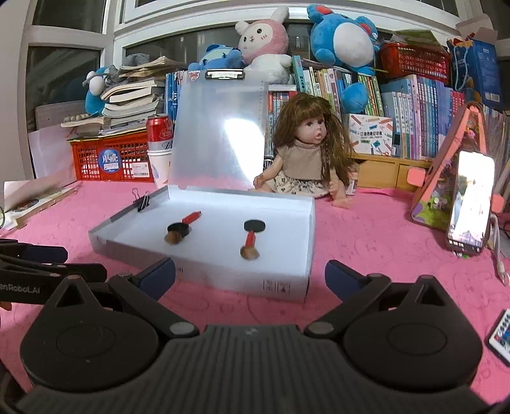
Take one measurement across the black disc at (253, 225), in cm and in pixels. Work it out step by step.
Real span ≈ 3.4 cm
Edges: (244, 225), (265, 225)
Span in pixels = 265 - 244 = 21 px
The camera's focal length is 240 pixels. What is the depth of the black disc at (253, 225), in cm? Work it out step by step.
Distance = focal length * real span / span in pixels = 240 * 3.4 / 21 = 38.9 cm
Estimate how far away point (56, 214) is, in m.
0.421
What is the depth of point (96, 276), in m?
0.179
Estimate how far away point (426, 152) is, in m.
0.527
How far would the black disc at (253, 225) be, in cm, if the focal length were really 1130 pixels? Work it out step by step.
Distance = focal length * real span / span in pixels = 1130 * 3.4 / 21 = 183.0 cm
